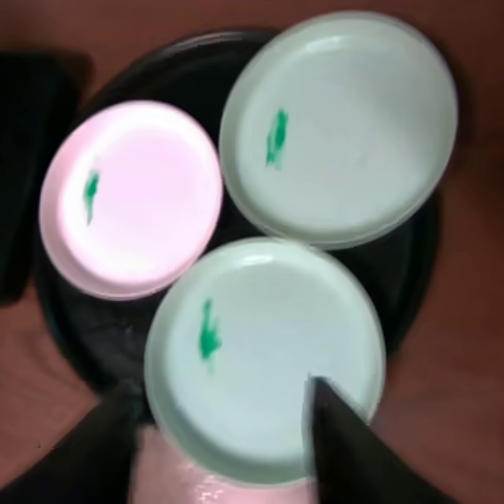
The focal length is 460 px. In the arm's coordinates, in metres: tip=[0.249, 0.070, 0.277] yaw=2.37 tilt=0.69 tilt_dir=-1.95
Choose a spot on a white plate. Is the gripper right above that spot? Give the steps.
White plate: pixel (268, 296)
Going straight down, the gripper lands at: (323, 363)
Error right in the image ≈ -0.042 m
Error up in the image ≈ 0.054 m
Image right, in the arm's axes = (cos(yaw), sin(yaw)) = (cos(2.37), sin(2.37)) = (-0.717, 0.697)
Image up, in the arm's axes = (-sin(yaw), cos(yaw)) = (-0.697, -0.717)
Move = error right × image right + error up × image up = -0.042 × (-0.717, 0.697) + 0.054 × (-0.697, -0.717) = (-0.008, -0.068) m
Target = tip + move = (0.249, 0.070) + (-0.008, -0.068) = (0.241, 0.002) m
Distance to move = √((-0.008)² + (-0.068)²) = 0.068 m
Lined up (within 0.02 m)? 0.068 ≥ 0.02, so no
